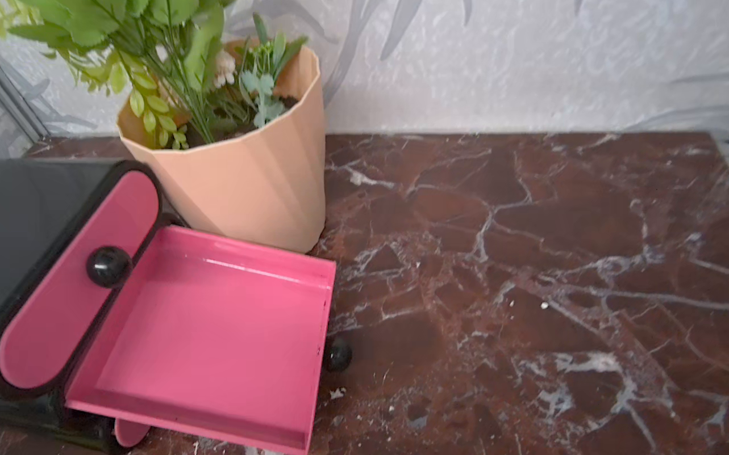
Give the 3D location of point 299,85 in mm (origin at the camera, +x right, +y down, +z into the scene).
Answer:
(-76, -145, 438)

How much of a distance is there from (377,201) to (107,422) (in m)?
0.370

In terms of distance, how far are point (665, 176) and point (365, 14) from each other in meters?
0.415

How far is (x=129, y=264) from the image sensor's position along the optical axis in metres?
0.270

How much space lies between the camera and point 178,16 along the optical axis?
303 millimetres

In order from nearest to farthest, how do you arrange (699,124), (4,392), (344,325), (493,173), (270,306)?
(4,392) < (270,306) < (344,325) < (493,173) < (699,124)

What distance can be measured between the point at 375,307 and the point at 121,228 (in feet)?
0.821

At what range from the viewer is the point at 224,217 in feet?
1.171

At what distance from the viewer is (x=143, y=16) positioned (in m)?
0.301

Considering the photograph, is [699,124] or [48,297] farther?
[699,124]

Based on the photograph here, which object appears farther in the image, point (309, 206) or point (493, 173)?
point (493, 173)

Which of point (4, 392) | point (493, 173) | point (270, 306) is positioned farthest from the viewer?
point (493, 173)

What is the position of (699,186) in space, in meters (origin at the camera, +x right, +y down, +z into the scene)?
(0.377, -0.040, 0.487)

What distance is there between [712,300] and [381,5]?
1.562 ft

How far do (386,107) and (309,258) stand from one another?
1.077 ft

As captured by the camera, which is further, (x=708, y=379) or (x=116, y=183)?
(x=708, y=379)

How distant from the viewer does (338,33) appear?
1.858ft

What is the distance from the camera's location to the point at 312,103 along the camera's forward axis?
0.350 metres

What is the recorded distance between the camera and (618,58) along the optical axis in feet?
1.791

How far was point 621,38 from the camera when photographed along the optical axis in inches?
20.89

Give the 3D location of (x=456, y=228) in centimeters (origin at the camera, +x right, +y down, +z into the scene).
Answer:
(10.6, 0.3, 47.4)

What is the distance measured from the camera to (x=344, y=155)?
587mm

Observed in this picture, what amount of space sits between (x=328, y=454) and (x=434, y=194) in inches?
12.68
